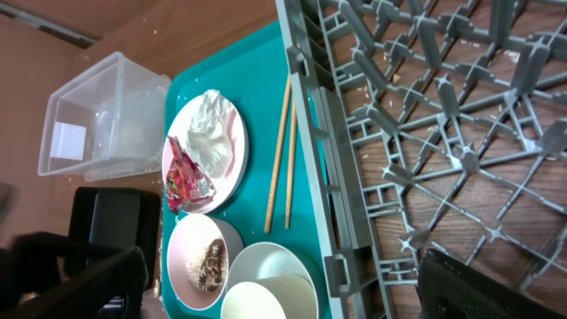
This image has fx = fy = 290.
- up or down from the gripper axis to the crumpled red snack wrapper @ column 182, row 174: Down
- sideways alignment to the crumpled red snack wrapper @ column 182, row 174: Left: 15.0 cm
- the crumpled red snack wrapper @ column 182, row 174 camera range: 43.4 cm
